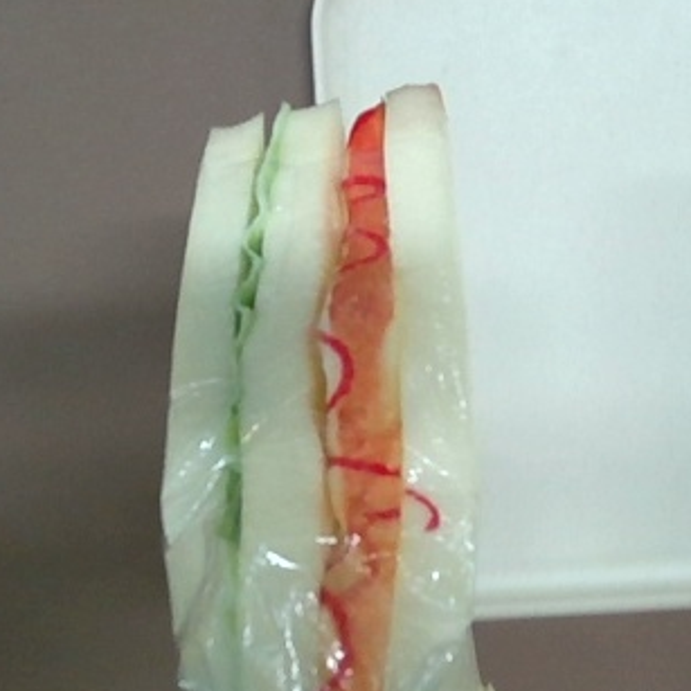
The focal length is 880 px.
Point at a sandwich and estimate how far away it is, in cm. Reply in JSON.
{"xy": [320, 469], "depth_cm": 13.4}
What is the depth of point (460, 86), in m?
0.330
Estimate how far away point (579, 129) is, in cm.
33.6
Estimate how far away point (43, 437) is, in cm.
35.1
